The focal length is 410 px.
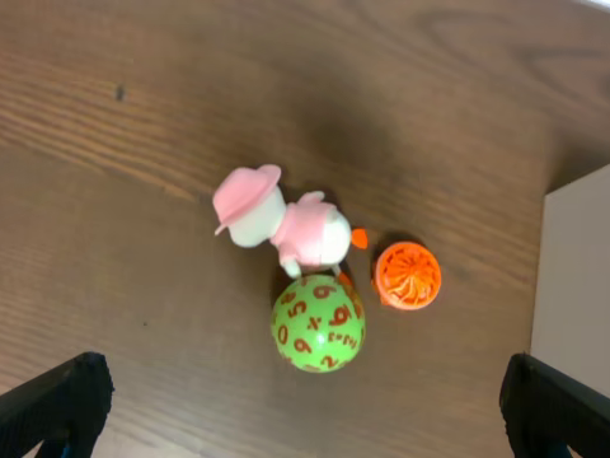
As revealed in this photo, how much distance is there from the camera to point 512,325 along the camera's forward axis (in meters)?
0.349

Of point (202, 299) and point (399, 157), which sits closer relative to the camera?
point (202, 299)

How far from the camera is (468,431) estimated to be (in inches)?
12.66

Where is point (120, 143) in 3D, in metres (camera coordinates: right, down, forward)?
(-0.153, -0.071, 0.338)

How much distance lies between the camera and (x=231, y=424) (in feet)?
0.974

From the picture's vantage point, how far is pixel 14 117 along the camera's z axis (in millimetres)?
330

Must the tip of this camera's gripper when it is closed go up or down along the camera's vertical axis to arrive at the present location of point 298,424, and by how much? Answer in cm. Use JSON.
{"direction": "down", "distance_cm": 11.0}

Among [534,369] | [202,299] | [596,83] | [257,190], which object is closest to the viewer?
[534,369]

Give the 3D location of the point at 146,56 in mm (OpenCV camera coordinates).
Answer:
(-141, -153, 363)

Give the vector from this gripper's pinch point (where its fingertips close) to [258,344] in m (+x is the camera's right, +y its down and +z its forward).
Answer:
(-0.033, 0.054, 0.219)

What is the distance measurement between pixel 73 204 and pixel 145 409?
0.165m

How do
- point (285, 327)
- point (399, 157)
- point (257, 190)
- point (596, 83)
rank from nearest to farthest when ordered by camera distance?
1. point (285, 327)
2. point (257, 190)
3. point (399, 157)
4. point (596, 83)

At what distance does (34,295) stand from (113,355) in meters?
0.074

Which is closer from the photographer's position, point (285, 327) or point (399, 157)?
point (285, 327)

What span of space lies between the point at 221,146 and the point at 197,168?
28 millimetres

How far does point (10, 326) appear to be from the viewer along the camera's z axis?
291 millimetres

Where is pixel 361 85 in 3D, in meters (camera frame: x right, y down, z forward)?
(0.053, -0.134, 0.387)

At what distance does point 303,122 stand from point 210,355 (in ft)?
0.690

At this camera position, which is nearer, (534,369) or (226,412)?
(534,369)

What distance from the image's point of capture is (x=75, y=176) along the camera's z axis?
1.069ft

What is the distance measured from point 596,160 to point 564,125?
0.046 metres

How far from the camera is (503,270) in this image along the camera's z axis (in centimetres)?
36.1

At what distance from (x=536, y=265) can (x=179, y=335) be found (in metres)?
0.308

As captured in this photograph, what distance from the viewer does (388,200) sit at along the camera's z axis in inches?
14.20

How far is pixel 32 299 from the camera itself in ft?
0.977

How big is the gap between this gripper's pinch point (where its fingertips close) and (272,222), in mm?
207

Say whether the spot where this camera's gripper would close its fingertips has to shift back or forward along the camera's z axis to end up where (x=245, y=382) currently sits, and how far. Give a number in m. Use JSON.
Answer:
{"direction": "forward", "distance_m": 0.211}
